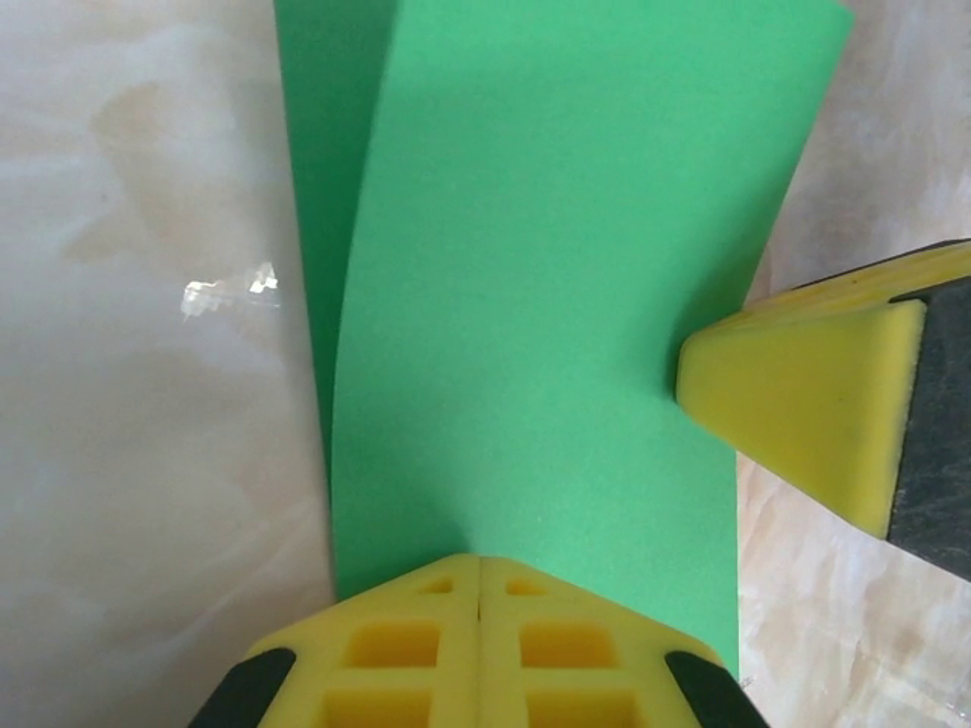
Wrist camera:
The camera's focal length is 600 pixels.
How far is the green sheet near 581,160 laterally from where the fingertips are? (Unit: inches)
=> 0.6 inches right
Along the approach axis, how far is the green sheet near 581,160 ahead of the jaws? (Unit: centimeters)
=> 3.2 centimeters
